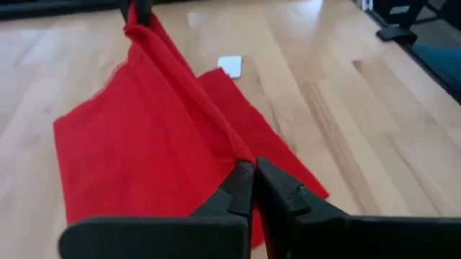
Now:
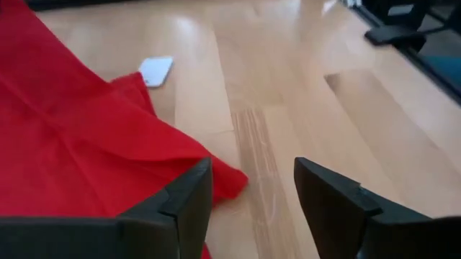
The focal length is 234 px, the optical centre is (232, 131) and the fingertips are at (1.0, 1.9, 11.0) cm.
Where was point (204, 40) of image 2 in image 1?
[263, 36]
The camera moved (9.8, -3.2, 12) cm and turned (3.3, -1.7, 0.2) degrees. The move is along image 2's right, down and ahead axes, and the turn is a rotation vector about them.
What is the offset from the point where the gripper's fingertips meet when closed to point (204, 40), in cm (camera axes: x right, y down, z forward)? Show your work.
Same point in image 1: (263, 36)
Lens distortion: small
Without the rotation = (263, 36) rotated by (-3.3, 1.7, -0.2) degrees = (269, 51)
Parallax in x = 269 - 204 = 65 px
Pixels from centre = 269 - 232 = 37 px
Depth = (focal length × move right - pixels from centre × move ahead) / parallax = (234 × 9.8 - 37 × 12) / 65 = (2293.2 - 444) / 65 = 1849.2 / 65 = 28.4 cm
Right of the camera = (x - centre x) × depth / focal length = (204 - 232) × 28.4 / 234 = -3.4 cm
Down from the camera = (y - centre y) × depth / focal length = (40 - 131) × 28.4 / 234 = -11.0 cm
From the fingertips = (right, down, depth) - fingertips = (-3.4, -11.0, 28.4) - (1.0, 1.9, 11.0) = (-4.4, -12.9, 17.4) cm
Is that point where the fingertips would close? no
